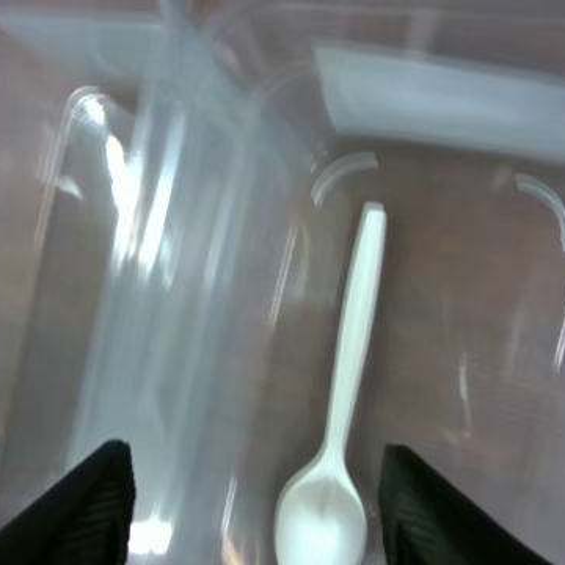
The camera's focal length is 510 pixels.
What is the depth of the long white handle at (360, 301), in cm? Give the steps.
Real size ≈ 10.6 cm
Endpoints: (332, 457), (378, 204)
Apparent size = √((378 - 332)² + (457 - 204)²) = 257 px
Depth = focal length × real size / apparent size = 510 × 10.6 / 257 = 21.0 cm
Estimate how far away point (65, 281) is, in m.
0.263
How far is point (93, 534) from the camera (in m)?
0.074
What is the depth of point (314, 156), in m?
0.222
